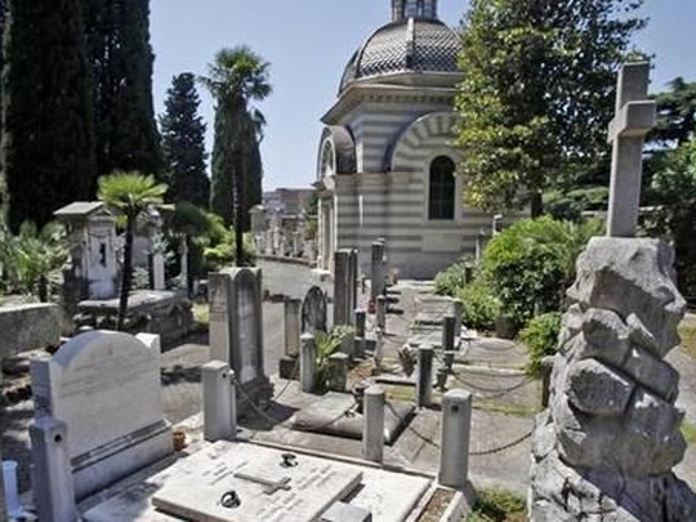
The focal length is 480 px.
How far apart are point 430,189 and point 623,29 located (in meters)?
9.34

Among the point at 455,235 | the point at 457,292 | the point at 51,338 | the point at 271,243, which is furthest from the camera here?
the point at 271,243

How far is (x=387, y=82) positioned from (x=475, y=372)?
57.9 feet

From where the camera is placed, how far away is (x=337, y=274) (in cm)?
1283

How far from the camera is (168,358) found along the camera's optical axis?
11.5 metres

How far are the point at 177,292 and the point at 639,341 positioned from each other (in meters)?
12.8

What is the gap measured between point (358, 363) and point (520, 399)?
3.36 m

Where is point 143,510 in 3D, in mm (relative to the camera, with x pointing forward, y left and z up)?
(4594, 2008, -2452)

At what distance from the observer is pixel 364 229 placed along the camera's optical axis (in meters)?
23.3

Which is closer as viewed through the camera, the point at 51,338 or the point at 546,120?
the point at 51,338

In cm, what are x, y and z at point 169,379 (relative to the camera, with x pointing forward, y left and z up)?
(982, 373, -249)

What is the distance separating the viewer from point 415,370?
8.86m

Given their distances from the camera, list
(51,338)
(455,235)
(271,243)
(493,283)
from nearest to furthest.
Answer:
1. (51,338)
2. (493,283)
3. (455,235)
4. (271,243)

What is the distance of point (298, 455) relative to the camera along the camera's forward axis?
19.1 ft

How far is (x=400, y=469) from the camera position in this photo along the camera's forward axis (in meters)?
5.79

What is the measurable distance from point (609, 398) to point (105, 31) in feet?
82.6

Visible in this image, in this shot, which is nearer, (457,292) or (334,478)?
(334,478)

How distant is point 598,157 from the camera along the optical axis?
60.8ft

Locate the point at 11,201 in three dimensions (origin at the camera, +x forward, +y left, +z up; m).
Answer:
(17.20, 12.66, 2.22)

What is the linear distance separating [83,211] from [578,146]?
54.1ft

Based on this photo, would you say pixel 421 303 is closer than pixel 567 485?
No

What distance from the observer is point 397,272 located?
2252 cm

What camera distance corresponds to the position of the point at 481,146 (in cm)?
1847
